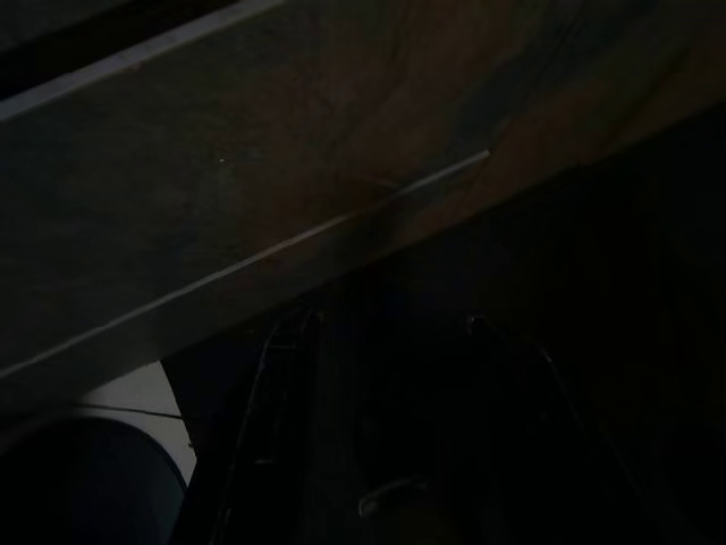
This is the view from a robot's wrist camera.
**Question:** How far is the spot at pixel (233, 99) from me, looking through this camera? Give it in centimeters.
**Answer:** That's 21.3 cm.

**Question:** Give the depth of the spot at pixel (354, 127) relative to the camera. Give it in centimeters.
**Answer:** 28.5 cm from the camera.

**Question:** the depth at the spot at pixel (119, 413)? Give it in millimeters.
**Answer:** Close to 606 mm.

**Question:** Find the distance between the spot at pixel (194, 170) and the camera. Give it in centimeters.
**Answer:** The camera is 24.9 cm from the spot at pixel (194, 170).

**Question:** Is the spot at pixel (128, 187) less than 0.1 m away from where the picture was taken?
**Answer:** No

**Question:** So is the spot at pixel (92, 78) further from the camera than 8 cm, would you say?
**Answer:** Yes

